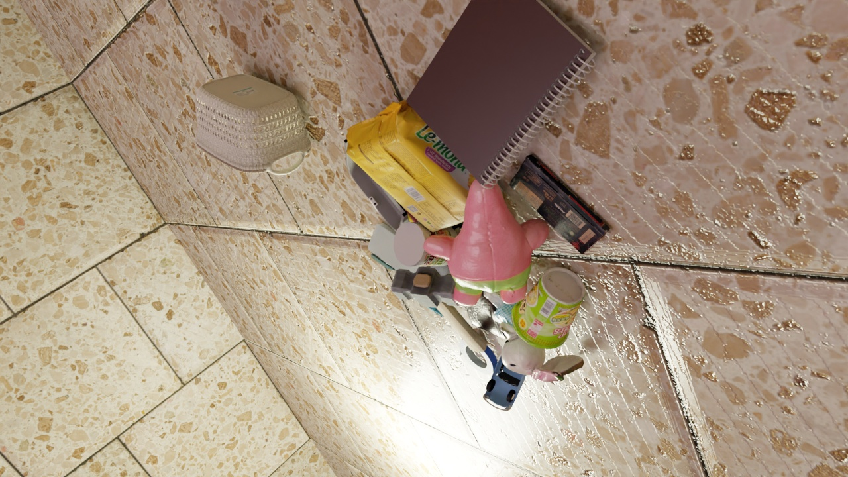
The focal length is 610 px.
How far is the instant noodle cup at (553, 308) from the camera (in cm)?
95.5
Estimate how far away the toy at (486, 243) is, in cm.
90.5
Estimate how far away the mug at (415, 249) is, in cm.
106.5
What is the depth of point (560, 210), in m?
0.86
